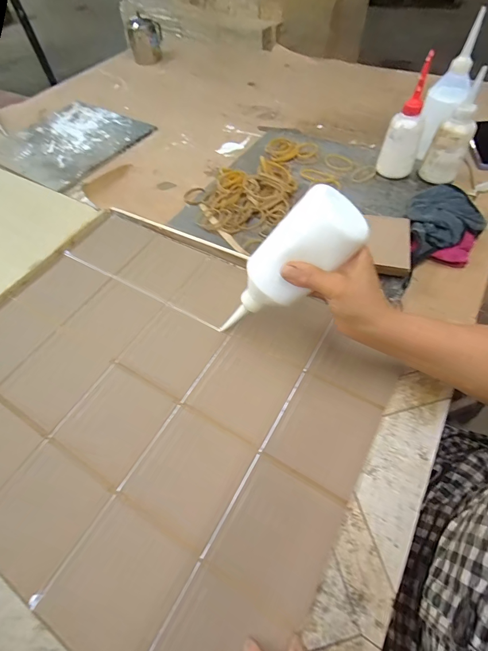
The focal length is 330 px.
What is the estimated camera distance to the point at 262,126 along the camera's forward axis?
0.771 m

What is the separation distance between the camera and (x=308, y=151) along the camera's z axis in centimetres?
66.6

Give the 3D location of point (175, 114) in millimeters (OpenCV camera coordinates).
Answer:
(-170, -524, 809)

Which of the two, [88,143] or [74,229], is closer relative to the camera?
[74,229]

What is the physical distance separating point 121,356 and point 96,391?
0.173 feet

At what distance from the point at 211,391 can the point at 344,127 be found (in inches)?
27.31

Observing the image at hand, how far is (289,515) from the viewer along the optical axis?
320mm

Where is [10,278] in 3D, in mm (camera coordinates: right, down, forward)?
(-371, -75, 516)

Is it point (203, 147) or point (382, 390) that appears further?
point (203, 147)

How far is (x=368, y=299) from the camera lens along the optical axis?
0.316 m

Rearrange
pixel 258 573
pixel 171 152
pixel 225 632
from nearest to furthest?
pixel 225 632
pixel 258 573
pixel 171 152

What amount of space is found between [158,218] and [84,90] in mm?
652

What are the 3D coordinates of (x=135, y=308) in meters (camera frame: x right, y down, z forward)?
(-0.157, -0.025, 0.474)

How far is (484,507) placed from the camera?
0.234m

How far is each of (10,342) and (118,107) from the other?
2.437 ft

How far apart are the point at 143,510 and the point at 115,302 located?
28.5 centimetres

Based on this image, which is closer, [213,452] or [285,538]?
[285,538]

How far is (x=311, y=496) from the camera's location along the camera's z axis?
1.068 ft

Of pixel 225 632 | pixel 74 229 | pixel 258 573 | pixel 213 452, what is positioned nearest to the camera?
pixel 225 632

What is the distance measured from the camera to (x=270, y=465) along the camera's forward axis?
34.4 centimetres

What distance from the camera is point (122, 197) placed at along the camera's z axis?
24.64 inches

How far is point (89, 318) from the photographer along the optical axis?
1.548 feet

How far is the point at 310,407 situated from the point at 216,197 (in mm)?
402
